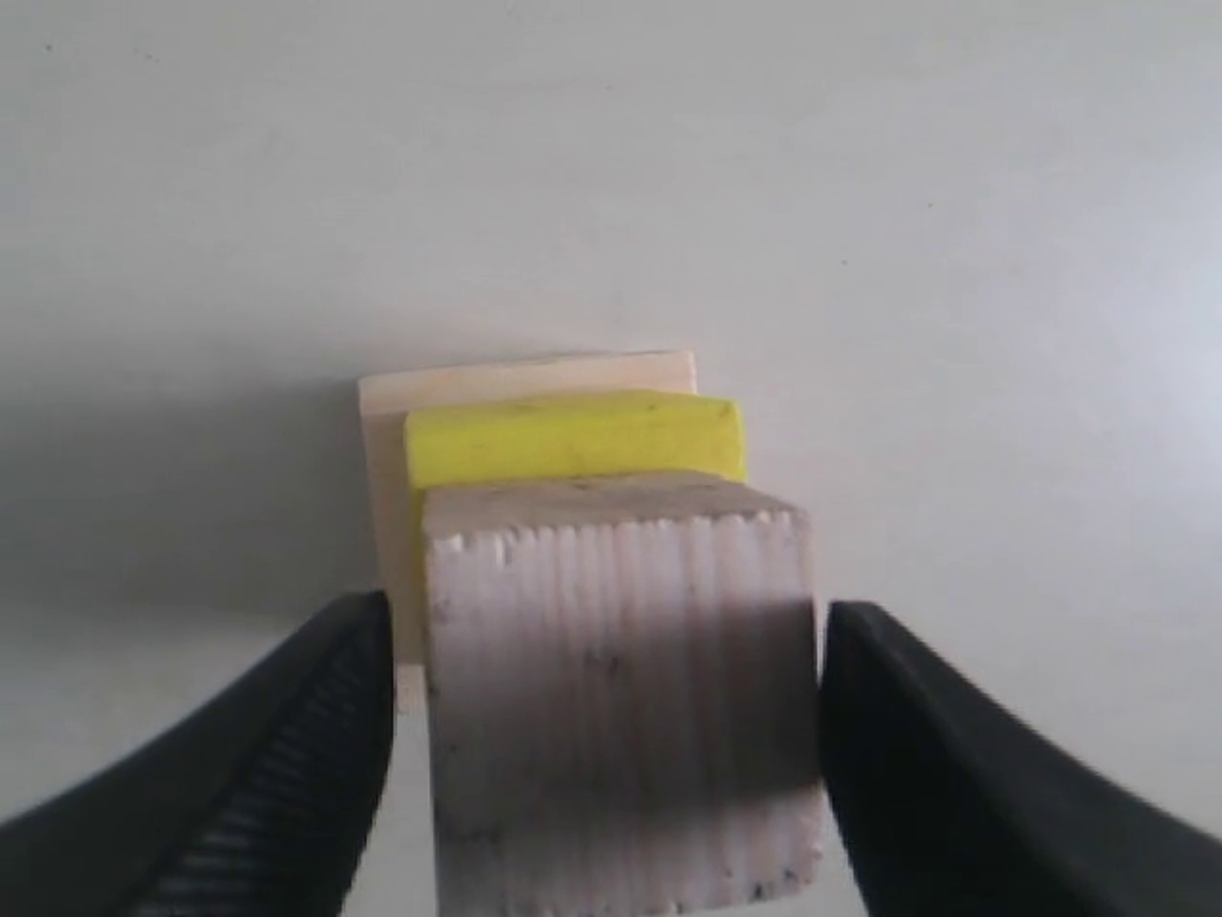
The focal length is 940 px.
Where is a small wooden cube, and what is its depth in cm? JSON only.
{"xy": [621, 621], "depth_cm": 11.3}
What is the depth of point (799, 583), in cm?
11.7
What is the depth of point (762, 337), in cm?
31.8
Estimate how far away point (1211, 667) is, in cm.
36.5
